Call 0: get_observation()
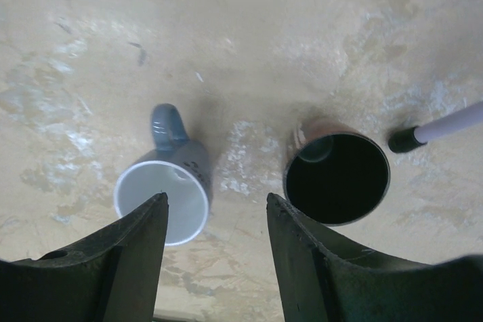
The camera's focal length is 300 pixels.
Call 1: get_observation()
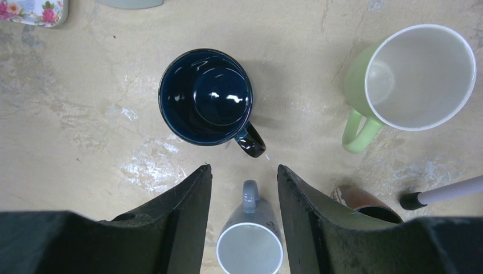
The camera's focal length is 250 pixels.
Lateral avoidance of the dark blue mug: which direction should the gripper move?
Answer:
right
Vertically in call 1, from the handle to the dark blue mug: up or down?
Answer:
up
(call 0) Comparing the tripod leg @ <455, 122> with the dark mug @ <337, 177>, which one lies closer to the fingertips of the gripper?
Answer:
the dark mug
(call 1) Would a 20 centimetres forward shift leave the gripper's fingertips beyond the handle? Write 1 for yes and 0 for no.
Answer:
1
